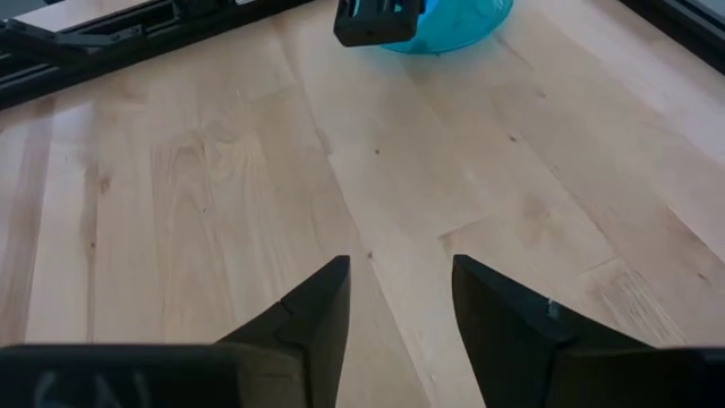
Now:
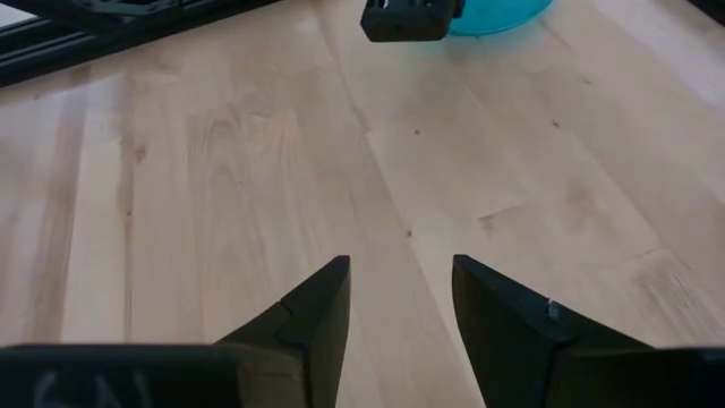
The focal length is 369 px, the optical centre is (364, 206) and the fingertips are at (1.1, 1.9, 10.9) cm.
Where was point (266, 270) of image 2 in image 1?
[229, 297]
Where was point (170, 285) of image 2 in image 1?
[133, 316]
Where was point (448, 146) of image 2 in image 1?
[408, 165]
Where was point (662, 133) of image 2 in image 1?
[614, 144]
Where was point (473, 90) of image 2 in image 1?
[434, 108]
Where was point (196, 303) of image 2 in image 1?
[159, 333]
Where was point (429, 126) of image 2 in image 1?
[391, 145]
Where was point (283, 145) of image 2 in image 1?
[247, 170]
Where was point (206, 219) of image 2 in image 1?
[170, 248]
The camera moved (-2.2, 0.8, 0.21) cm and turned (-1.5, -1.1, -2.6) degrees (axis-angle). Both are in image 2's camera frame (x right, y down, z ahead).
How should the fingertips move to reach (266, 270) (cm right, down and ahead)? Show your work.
Same point in image 1: (229, 297)
Lens distortion: small
Without the rotation = (229, 297) rotated by (1.5, 1.1, 2.6) degrees = (234, 280)
Parallax in x = 234 - 266 = -32 px
Pixels from centre = 234 - 364 = -130 px
Depth = (focal length * move right - pixels from centre * move ahead) / parallax = (369 * (-2.2) - (-130) * 0.21) / (-32) = (-811.8 - (-27.3)) / (-32) = -784.5 / (-32) = 24.5 cm
Right of the camera = (x - centre x) * depth / focal length = (266 - 364) * 24.5 / 369 = -6.5 cm
Down from the camera = (y - centre y) * depth / focal length = (270 - 206) * 24.5 / 369 = 4.2 cm
From the fingertips = (right, down, depth) - fingertips = (-6.5, 4.2, 24.5) - (1.1, 1.9, 10.9) = (-7.6, 2.3, 13.6) cm
Between the fingers? no
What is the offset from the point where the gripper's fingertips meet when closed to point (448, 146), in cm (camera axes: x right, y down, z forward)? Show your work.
Same point in image 1: (408, 165)
Lens distortion: small
Without the rotation = (408, 165) rotated by (1.5, 1.1, 2.6) degrees = (417, 157)
Parallax in x = 417 - 448 = -31 px
Pixels from centre = 417 - 364 = 53 px
Depth = (focal length * move right - pixels from centre * move ahead) / parallax = (369 * (-2.2) - 53 * 0.21) / (-31) = (-811.8 - 11.13) / (-31) = -822.93 / (-31) = 26.5 cm
Right of the camera = (x - centre x) * depth / focal length = (448 - 364) * 26.5 / 369 = 6.0 cm
Down from the camera = (y - centre y) * depth / focal length = (146 - 206) * 26.5 / 369 = -4.3 cm
From the fingertips = (right, down, depth) - fingertips = (6.0, -4.3, 26.5) - (1.1, 1.9, 10.9) = (4.9, -6.2, 15.6) cm
Between the fingers? no
